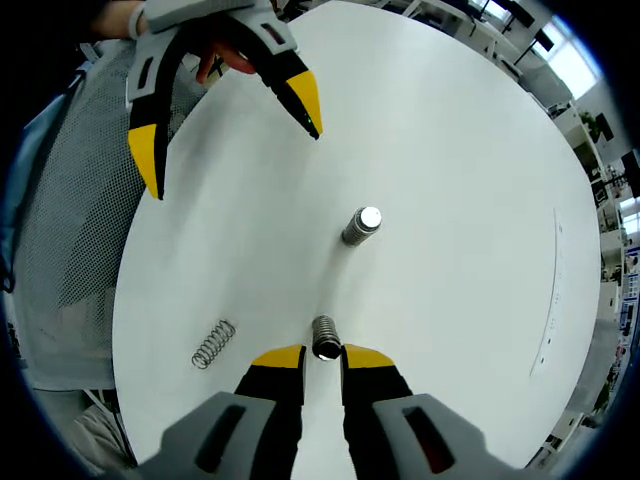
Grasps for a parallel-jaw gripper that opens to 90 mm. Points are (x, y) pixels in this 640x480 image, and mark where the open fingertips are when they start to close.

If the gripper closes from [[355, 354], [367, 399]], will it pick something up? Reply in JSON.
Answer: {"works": false, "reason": "misses"}

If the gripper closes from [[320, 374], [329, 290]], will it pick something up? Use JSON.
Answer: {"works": true}

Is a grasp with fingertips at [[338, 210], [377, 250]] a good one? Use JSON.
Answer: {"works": true}

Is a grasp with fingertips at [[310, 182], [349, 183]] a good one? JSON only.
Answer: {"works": false, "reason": "misses"}

